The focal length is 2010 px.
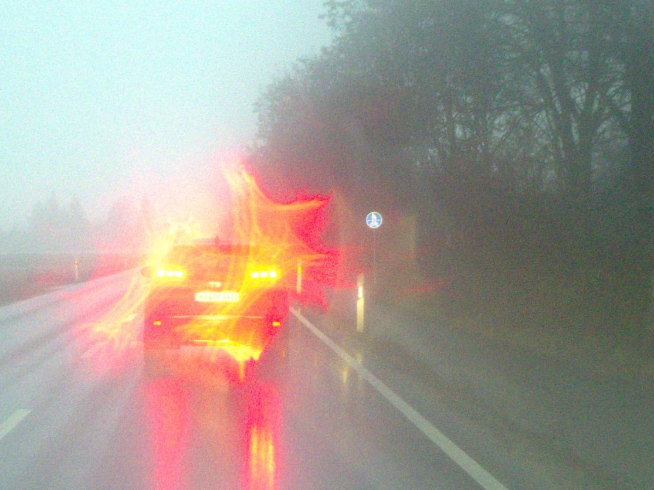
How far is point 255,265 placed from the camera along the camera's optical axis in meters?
23.1

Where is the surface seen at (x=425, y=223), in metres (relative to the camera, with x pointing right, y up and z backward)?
(3.73, 0.80, -76.55)

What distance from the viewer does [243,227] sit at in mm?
23086

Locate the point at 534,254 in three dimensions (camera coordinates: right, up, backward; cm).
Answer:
(423, -18, -4135)

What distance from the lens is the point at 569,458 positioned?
51.9 feet

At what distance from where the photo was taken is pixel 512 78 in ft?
152

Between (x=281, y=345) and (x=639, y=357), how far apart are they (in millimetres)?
7601

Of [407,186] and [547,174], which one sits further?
[407,186]

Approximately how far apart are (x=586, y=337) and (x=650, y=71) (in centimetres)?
1313

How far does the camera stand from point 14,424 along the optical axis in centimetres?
1612

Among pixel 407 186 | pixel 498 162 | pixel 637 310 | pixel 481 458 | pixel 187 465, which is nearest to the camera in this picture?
pixel 481 458

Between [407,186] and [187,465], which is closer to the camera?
[187,465]

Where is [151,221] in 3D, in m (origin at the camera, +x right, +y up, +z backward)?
(-2.02, 0.27, -23.01)

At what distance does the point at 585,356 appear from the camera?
107ft

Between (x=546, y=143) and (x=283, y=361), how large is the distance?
2018 centimetres

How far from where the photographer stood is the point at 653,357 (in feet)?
94.2

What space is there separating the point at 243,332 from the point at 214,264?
0.83 metres

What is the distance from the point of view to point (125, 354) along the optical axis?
22.8 m

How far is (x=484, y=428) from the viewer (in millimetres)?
17681

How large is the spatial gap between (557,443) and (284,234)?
24.4 feet

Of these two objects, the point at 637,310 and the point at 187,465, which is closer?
the point at 187,465

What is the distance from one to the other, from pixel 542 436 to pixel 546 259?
2510 centimetres

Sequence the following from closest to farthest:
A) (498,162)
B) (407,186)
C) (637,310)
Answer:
(637,310), (498,162), (407,186)
